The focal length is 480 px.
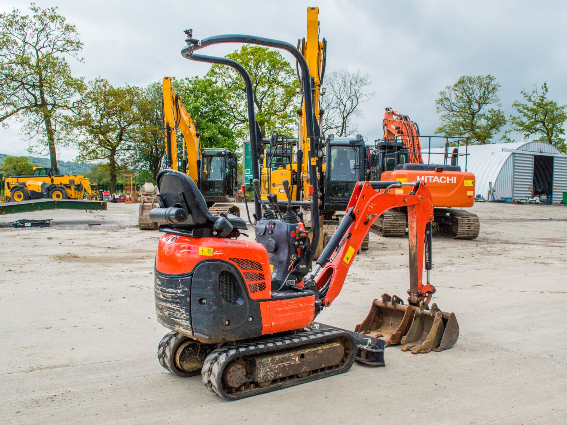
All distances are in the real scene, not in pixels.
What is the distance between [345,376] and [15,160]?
197ft

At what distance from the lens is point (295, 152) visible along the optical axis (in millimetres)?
15936

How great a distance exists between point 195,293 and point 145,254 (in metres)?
7.86

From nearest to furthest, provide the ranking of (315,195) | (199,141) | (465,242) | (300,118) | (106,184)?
1. (315,195)
2. (300,118)
3. (465,242)
4. (199,141)
5. (106,184)

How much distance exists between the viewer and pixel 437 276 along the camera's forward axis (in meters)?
8.72

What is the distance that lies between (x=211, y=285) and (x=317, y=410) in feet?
3.96

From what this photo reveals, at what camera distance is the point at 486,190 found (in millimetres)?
35979

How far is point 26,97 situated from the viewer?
36.6 meters

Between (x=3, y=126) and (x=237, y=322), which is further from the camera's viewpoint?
(x=3, y=126)

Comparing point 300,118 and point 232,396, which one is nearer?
point 232,396

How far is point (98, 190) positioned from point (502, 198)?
99.2ft

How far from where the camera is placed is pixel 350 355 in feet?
14.4

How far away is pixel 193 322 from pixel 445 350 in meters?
2.72

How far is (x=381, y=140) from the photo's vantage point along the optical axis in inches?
619

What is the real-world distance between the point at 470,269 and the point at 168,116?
1004 centimetres

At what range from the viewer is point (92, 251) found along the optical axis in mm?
11320

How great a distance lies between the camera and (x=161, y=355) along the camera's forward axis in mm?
4203

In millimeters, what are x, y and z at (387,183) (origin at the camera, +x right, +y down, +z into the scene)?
(1118, -312, 5223)

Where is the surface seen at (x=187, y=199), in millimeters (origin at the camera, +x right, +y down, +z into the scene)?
(-730, -99, 3674)

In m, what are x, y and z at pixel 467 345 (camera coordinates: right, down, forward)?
(1.94, 1.40, 5.09)

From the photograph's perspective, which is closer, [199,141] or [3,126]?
[199,141]

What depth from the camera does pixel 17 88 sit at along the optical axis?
3610 centimetres

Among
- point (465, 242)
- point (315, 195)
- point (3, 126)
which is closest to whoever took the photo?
point (315, 195)
